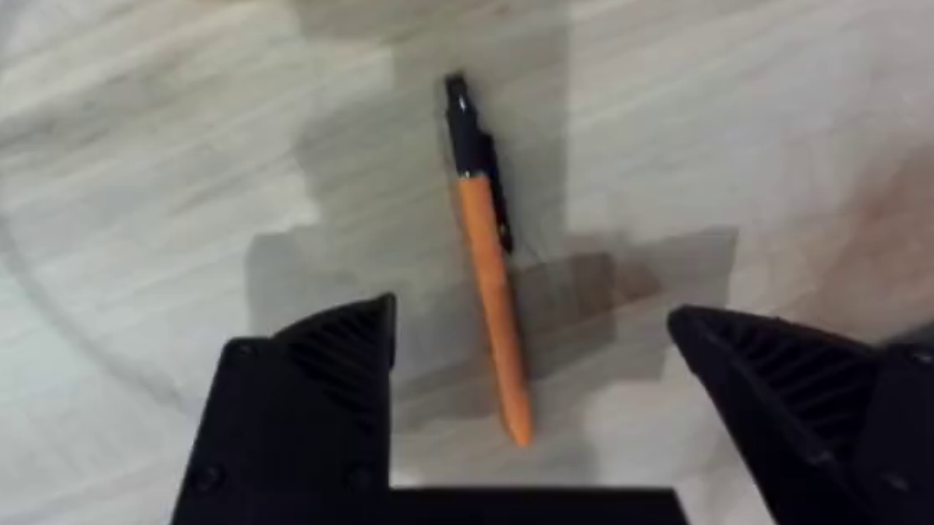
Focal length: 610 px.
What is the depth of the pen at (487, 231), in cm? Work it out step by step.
Physical span ≈ 14.4 cm
Endpoints: (457, 75), (529, 442)
Apparent span = √((529 - 457)² + (442 - 75)²) = 374 px
Distance = focal length · physical span / apparent span = 610 · 14.4 / 374 = 23.5 cm
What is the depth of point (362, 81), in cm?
20.8
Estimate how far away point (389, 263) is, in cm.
22.9
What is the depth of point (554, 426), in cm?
25.5
